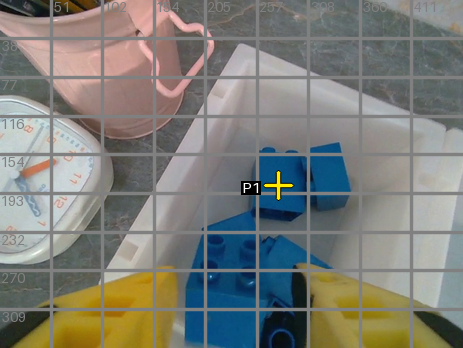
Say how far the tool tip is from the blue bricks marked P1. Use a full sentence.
From the fingertips, the distance to the blue bricks marked P1 comes to 9.5 centimetres.
